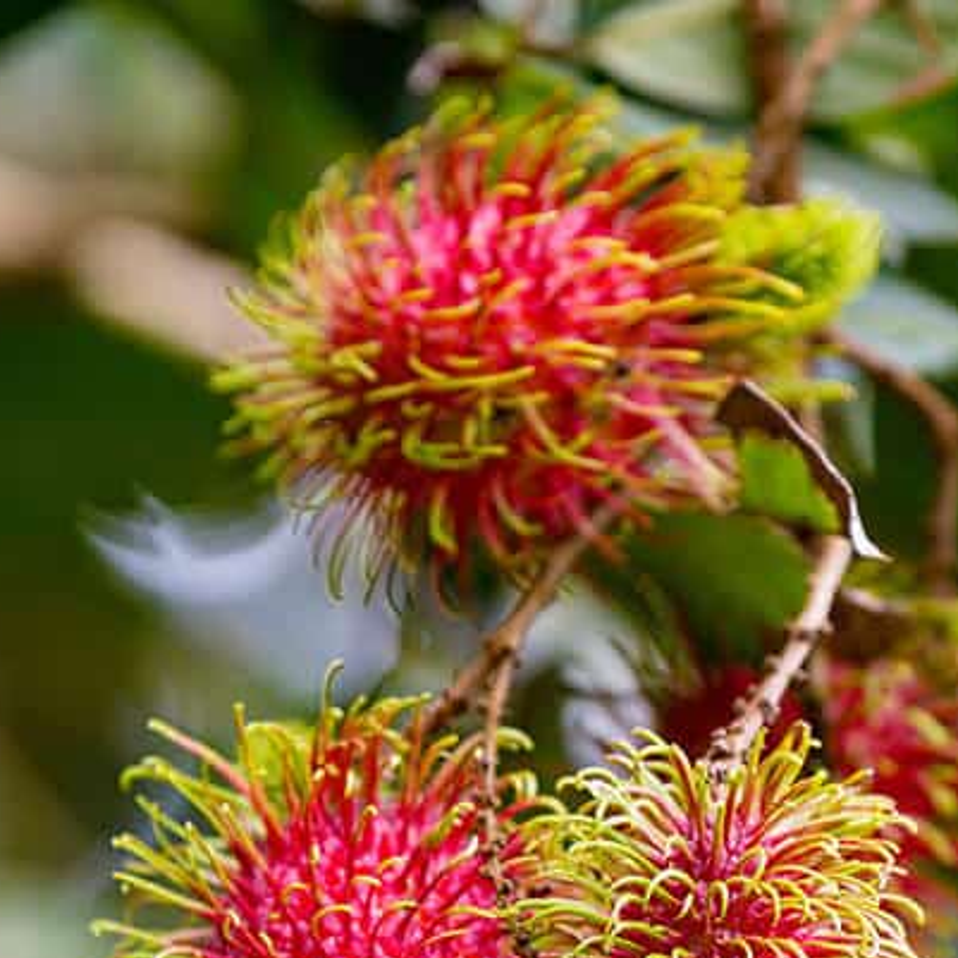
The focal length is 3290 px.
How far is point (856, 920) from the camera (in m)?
0.309
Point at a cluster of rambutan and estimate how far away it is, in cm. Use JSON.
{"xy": [404, 846], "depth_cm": 32.2}
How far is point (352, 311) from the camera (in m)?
0.340
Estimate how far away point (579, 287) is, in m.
0.338
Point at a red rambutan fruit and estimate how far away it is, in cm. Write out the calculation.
Position in the image: (507, 335)
Edge pixels: (240, 440), (861, 235)
Apparent span = √((861 - 240)² + (440 - 235)²) = 654 px
Physical span ≈ 6.8 cm
Distance = focal length · physical span / apparent span = 3290 · 6.8 / 654 = 34.2 cm
